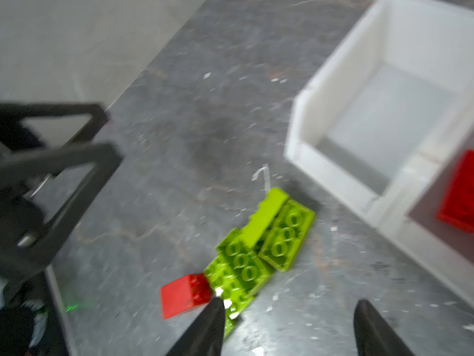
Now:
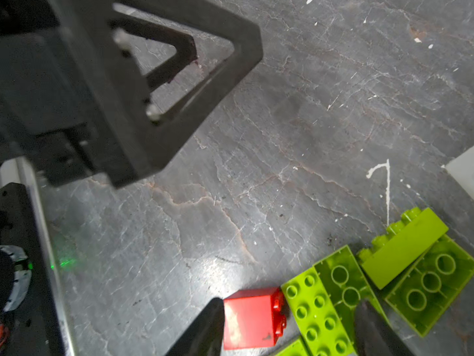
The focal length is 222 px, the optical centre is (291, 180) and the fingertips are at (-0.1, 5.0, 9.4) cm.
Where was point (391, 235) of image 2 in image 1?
[258, 210]
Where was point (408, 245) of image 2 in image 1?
[266, 214]
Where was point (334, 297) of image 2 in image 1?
[231, 265]
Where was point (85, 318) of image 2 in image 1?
[85, 338]
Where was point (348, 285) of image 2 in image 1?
[238, 253]
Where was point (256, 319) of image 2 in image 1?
[179, 293]
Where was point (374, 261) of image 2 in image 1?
[247, 231]
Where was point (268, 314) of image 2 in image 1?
[187, 287]
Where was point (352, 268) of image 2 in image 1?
[238, 241]
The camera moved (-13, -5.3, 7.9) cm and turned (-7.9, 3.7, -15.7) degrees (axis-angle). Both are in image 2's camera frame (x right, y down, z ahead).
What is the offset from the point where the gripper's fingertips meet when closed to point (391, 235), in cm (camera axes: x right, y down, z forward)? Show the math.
Same point in image 1: (258, 210)
Lens distortion: small
With the camera's turn undone = (258, 210) rotated by (7.9, -3.7, 15.7) degrees = (241, 168)
Shift in x = 241 - 391 = -150 px
Pixels from centre = 241 - 291 = -50 px
Depth = (focal length * move right - pixels from centre * move ahead) / shift = (222 * (-13) - (-50) * 7.9) / (-150) = (-2886 - (-395)) / (-150) = -2491 / (-150) = 16.6 cm
Right of the camera ≈ 7.6 cm
Down from the camera ≈ 3.8 cm
Offset = (right, down, depth) - fingertips = (7.6, 3.8, 16.6) - (-0.1, 5.0, 9.4) = (7.7, -1.2, 7.2) cm
Would the fingertips close on that exact spot? no
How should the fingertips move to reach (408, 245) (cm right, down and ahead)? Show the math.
Same point in image 1: (266, 214)
Lens distortion: small
With the camera's turn undone = (266, 214) rotated by (7.9, -3.7, 15.7) degrees = (248, 174)
Shift in x = 248 - 408 = -160 px
Pixels from centre = 248 - 291 = -43 px
Depth = (focal length * move right - pixels from centre * move ahead) / shift = (222 * (-13) - (-43) * 7.9) / (-160) = (-2886 - (-339.7)) / (-160) = -2546.3 / (-160) = 15.9 cm
Right of the camera ≈ 8.4 cm
Down from the camera ≈ 4.4 cm
Offset = (right, down, depth) - fingertips = (8.4, 4.4, 15.9) - (-0.1, 5.0, 9.4) = (8.5, -0.6, 6.5) cm
Would the fingertips close on that exact spot? no
